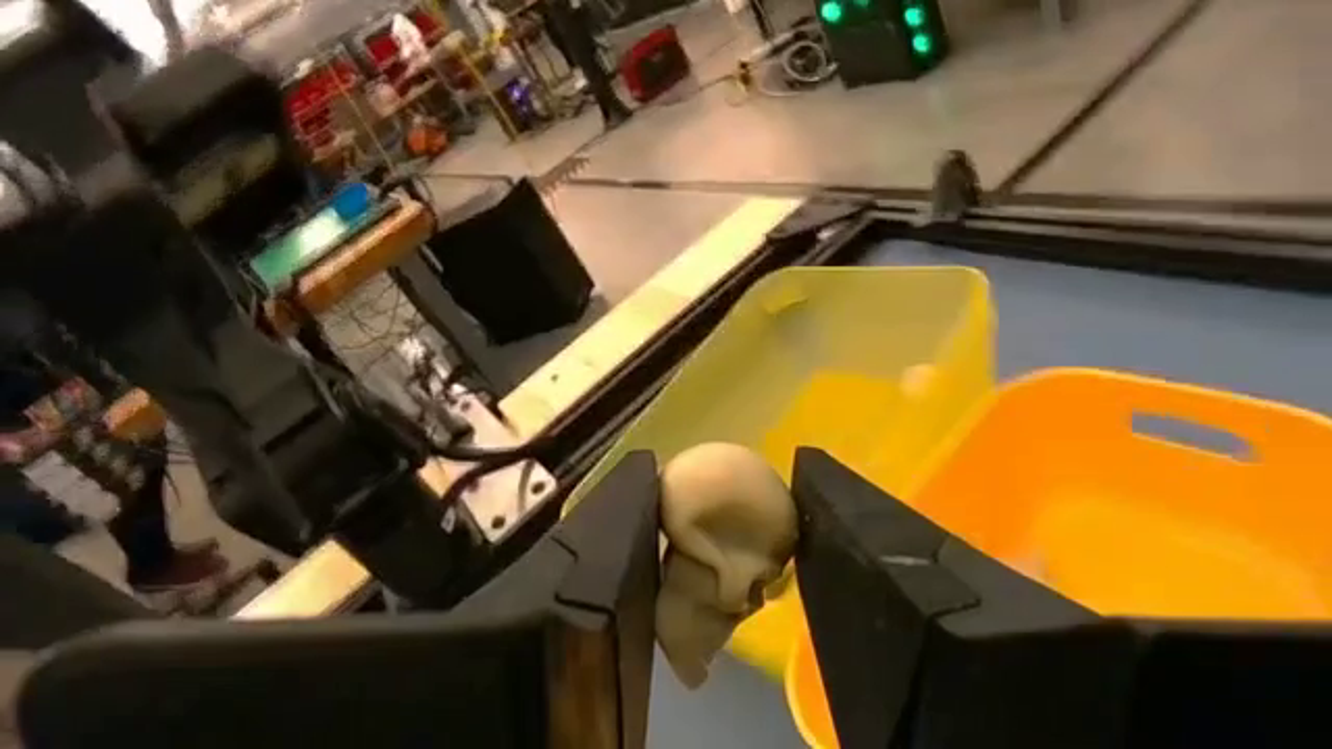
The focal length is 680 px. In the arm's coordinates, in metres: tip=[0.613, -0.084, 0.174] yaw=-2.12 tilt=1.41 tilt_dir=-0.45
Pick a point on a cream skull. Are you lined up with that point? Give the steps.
Cream skull: pixel (721, 544)
Going straight down, the gripper lands at: (728, 487)
Error right in the picture ≈ 0.000 m
Error up in the picture ≈ -0.015 m
Picture right, in the arm's axes = (cos(yaw), sin(yaw)) = (cos(-2.12), sin(-2.12)) = (-0.522, -0.853)
Picture up, in the arm's axes = (-sin(yaw), cos(yaw)) = (0.853, -0.522)
Move = error right × picture right + error up × picture up = 0.000 × (-0.522, -0.853) + (-0.015) × (0.853, -0.522) = (-0.013, 0.008) m
Goal = tip + move = (0.613, -0.084) + (-0.013, 0.008) = (0.600, -0.076) m
Length of the move = √((-0.013)² + 0.008²) = 0.015 m
Lined up (within 0.02 m)? 0.015 < 0.02, so yes
